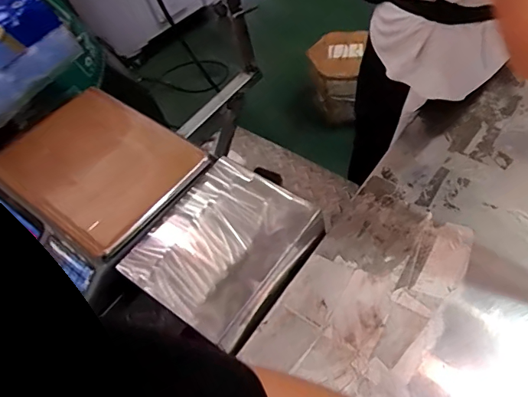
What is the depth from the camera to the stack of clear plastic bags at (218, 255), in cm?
66.5
